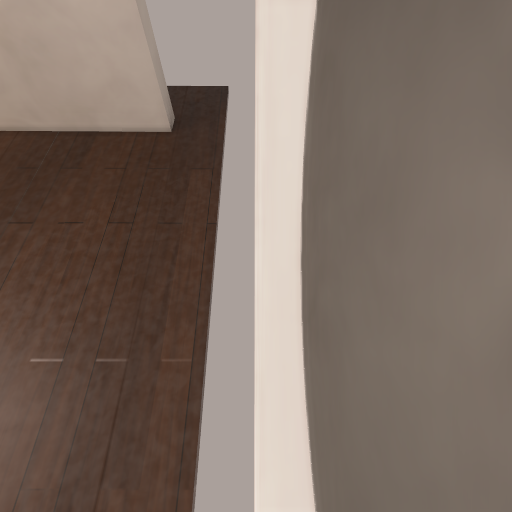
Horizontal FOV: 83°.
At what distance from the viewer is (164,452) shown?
1.011m

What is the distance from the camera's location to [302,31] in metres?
0.019

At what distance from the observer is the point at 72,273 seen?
137.1 cm

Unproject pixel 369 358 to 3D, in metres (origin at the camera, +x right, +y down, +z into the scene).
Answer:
(0.150, 0.136, 0.385)

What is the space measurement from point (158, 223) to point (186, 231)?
161 mm

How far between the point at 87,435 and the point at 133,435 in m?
0.163

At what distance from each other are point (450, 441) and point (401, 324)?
0.105 metres

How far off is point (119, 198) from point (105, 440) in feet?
3.798

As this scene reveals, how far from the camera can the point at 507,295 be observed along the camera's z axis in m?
0.176

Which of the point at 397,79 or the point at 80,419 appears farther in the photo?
the point at 80,419

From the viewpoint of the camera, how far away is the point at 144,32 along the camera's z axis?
1444 millimetres

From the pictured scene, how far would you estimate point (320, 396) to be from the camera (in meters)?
0.667

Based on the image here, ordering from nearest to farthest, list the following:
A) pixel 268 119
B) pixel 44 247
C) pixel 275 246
pixel 275 246 < pixel 268 119 < pixel 44 247

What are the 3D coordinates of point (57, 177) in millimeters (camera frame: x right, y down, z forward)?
(-1158, -458, 1696)

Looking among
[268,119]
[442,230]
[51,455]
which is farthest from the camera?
[51,455]

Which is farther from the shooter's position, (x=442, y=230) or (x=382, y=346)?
(x=382, y=346)

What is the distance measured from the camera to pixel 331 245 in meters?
0.575

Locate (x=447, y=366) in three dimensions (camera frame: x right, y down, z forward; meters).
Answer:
(0.151, 0.087, 0.230)

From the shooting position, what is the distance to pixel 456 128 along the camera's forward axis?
8.67 inches

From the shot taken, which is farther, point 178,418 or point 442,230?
point 178,418

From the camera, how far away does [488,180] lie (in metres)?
0.190

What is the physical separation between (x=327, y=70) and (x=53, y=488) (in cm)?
145.7

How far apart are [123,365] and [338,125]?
3.756 ft
